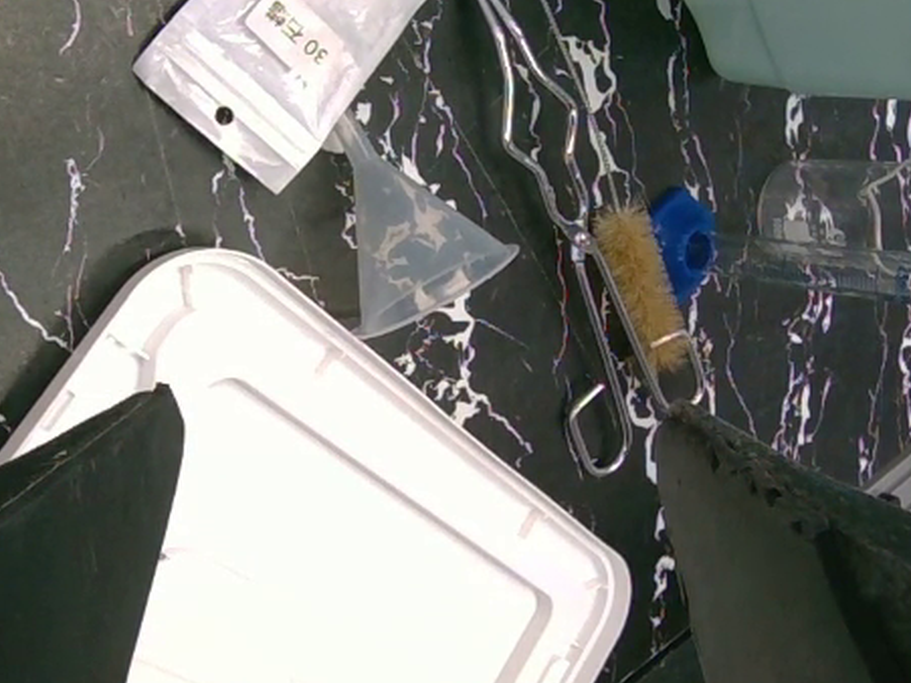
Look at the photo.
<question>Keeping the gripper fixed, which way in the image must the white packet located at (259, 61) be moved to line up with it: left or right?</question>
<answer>Right</answer>
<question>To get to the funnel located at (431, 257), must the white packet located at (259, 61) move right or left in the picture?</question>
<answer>Right</answer>
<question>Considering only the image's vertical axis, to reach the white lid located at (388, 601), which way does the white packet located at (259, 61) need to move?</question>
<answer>Down</answer>
